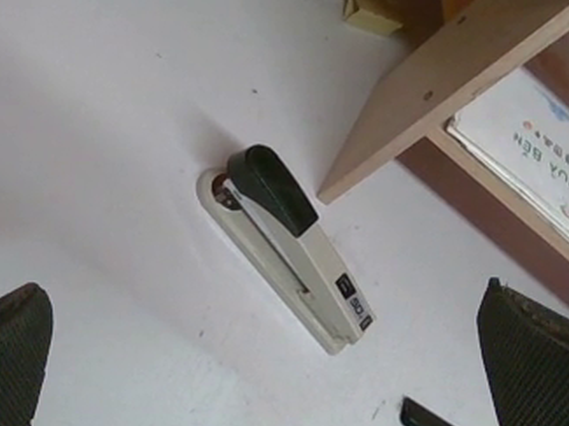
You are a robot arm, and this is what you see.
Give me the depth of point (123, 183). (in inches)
That's 17.4 inches.
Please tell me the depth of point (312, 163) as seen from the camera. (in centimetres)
Close to 53.8 centimetres.
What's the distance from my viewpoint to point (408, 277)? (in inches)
Estimated at 21.3 inches.
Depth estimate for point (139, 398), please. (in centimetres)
Maybe 39.3 centimetres.
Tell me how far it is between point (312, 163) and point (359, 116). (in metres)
approx 0.075 metres
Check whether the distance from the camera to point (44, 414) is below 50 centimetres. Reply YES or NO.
YES.
